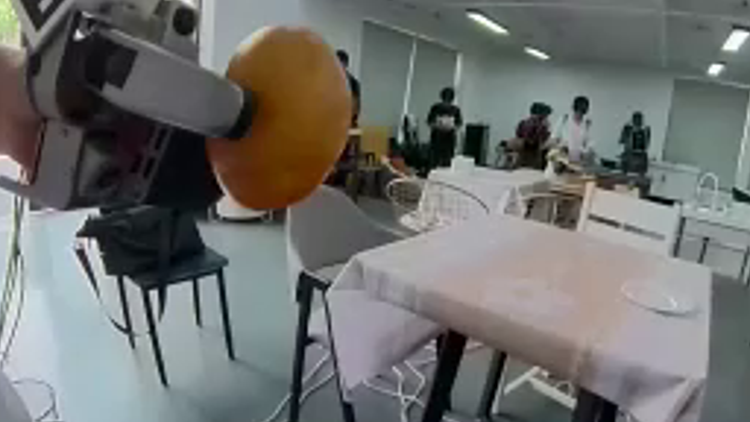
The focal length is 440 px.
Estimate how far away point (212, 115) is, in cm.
17.2
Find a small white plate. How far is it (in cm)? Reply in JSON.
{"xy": [637, 291], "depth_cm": 90.0}
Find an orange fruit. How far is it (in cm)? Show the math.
Pixel: (285, 156)
Endpoints: (262, 208), (303, 31)
Apparent size = √((303 − 262)² + (208 − 31)²) = 182 px
Actual size ≈ 8.8 cm
Depth = focal length × actual size / apparent size = 440 × 8.8 / 182 = 21.3 cm
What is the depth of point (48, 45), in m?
0.17
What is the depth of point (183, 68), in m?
0.17
